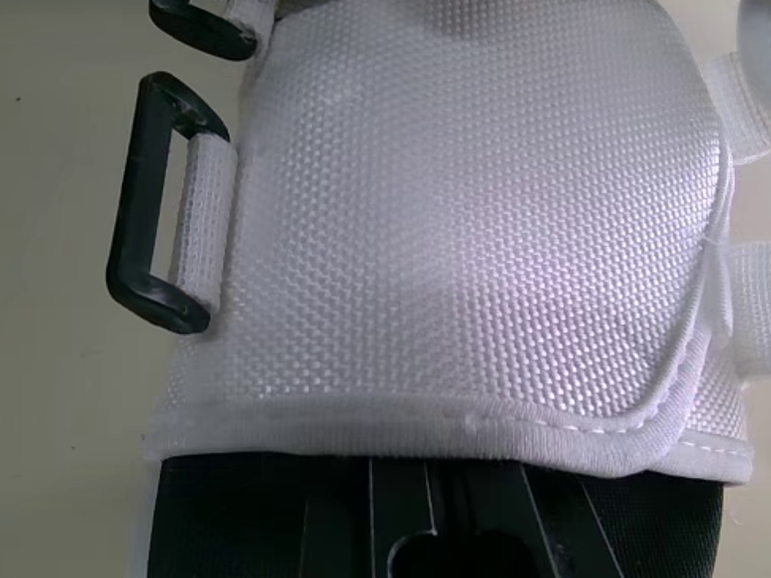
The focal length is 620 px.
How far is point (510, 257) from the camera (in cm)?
8.1
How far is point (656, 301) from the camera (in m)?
0.09
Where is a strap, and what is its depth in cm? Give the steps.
Pixel: (752, 133)
Endpoints: (726, 55), (770, 151)
Size in pixels = √((770 - 726)² + (151 - 55)²) = 106 px
Physical size ≈ 2.0 cm
Distance = focal length × physical size / size in pixels = 620 × 2.0 / 106 = 11.7 cm
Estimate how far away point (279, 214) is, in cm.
8.2
